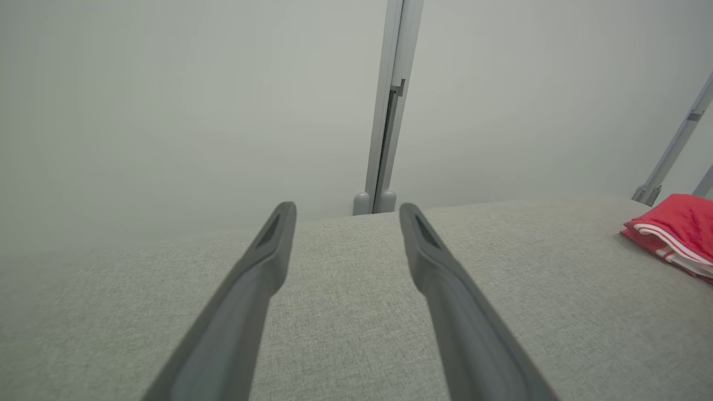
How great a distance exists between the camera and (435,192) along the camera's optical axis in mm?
736

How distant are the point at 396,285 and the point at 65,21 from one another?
0.605m

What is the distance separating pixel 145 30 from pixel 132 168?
0.250 meters

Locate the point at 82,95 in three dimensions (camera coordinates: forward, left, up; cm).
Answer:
(43.6, 45.8, 16.2)

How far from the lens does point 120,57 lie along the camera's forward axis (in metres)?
0.426

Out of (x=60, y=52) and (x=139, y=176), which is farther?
(x=139, y=176)

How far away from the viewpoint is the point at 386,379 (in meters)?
0.176

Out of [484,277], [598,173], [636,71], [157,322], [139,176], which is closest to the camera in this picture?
[157,322]

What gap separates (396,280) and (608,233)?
323 mm

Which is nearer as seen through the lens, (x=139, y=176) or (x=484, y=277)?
(x=484, y=277)

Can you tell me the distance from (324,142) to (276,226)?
50.8 cm

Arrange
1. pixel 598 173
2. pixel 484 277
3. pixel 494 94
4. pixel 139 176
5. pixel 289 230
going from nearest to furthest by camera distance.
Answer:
pixel 289 230 → pixel 484 277 → pixel 139 176 → pixel 494 94 → pixel 598 173

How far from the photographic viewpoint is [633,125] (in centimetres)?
79.7

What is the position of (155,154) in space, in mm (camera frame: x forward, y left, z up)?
(511, 379, 71)

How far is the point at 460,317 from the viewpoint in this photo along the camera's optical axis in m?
0.062

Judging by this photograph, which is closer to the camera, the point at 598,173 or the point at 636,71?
the point at 636,71

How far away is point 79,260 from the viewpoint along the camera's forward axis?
265mm

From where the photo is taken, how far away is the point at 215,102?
49.4cm

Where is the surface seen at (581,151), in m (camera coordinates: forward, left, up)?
(0.799, -0.678, 0.122)

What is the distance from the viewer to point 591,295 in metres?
0.251

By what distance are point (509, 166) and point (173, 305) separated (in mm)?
809

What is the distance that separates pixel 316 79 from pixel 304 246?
1.151 ft

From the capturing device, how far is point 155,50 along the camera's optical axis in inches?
17.08
